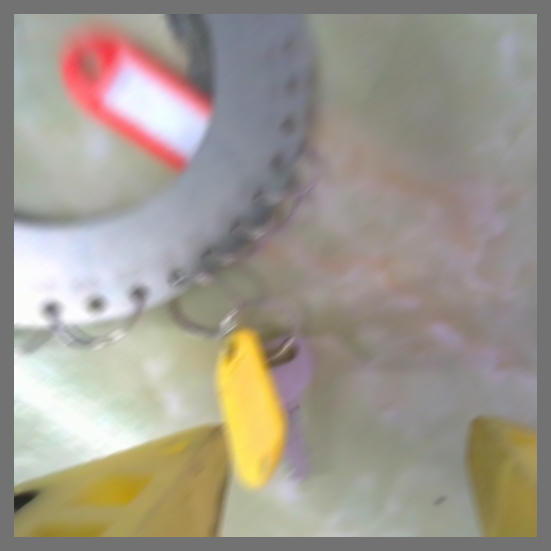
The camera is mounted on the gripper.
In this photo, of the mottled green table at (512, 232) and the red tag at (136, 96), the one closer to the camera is the red tag.
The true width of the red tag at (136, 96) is 25mm.
